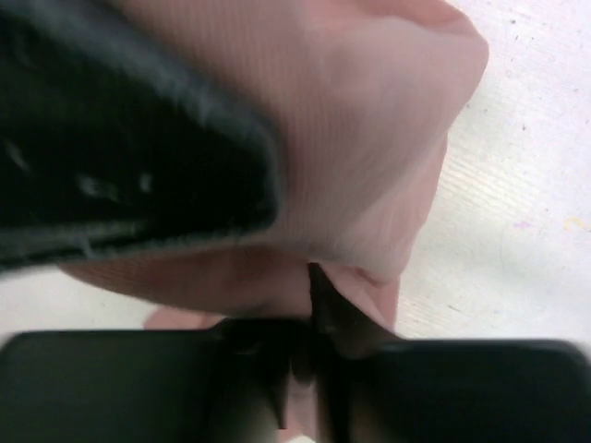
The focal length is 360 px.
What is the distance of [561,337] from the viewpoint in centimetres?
28.5

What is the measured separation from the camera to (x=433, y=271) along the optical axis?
0.290 metres

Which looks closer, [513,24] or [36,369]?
[36,369]

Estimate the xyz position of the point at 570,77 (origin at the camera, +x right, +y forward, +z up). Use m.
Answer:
(0.190, 0.255, 0.107)

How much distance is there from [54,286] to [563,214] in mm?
440

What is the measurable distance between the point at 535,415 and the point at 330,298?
7.5cm

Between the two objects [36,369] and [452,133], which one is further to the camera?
[452,133]

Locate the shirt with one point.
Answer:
[369,138]

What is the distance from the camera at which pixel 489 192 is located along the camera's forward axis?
0.275m

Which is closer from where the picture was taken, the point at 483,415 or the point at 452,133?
the point at 483,415

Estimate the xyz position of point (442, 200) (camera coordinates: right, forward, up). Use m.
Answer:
(0.108, 0.280, 0.021)

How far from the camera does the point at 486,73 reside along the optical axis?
0.262 metres

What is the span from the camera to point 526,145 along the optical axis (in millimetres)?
266

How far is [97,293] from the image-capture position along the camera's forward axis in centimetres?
33.3

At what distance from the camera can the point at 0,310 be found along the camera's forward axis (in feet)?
1.149

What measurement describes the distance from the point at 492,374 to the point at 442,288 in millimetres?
279

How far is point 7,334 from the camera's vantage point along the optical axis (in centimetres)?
35.3

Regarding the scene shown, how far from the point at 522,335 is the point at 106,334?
1.082ft
